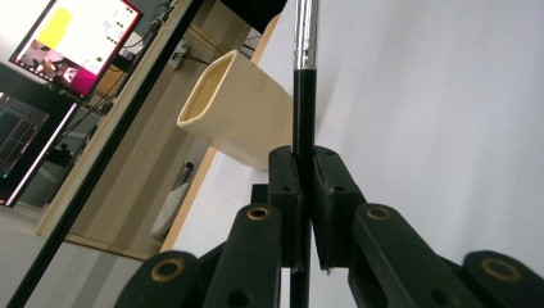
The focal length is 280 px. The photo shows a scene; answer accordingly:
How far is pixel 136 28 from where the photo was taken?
1778mm

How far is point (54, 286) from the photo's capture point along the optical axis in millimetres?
1132

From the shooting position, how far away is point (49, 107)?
146.1cm

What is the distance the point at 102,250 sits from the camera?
1.246 metres

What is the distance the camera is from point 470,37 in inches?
8.22

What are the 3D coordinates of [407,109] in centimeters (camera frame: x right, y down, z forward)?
(10.7, -3.5, 22.1)

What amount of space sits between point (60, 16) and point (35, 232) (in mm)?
1105

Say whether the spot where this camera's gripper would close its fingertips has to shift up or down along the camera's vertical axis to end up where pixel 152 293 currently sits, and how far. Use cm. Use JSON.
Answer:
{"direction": "down", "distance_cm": 1.7}

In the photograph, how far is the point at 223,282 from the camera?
5.0 centimetres

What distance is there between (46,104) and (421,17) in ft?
5.878

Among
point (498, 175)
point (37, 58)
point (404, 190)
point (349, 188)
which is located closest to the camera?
point (349, 188)

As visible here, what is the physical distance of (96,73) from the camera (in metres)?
1.567

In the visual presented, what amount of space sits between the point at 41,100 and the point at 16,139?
22.6 centimetres

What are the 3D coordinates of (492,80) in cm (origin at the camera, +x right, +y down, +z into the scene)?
(14.5, -4.9, 18.2)

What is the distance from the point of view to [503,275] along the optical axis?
0.172 feet

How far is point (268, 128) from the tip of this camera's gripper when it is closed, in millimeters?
166

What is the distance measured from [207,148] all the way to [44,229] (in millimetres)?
1272

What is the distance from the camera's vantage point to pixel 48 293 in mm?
1121

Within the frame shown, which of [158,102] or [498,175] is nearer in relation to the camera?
[498,175]

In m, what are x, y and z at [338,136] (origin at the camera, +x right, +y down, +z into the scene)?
(0.063, -0.016, 0.267)

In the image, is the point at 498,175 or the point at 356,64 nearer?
the point at 498,175

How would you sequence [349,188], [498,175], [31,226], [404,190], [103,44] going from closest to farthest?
[349,188] < [498,175] < [404,190] < [31,226] < [103,44]

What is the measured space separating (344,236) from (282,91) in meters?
0.228

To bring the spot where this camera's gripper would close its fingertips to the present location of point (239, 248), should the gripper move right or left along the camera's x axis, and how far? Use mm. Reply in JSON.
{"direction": "left", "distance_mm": 17}

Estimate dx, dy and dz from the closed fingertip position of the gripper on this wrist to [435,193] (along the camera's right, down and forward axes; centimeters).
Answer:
(9.3, 1.7, 6.2)

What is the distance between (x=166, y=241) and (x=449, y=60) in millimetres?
487
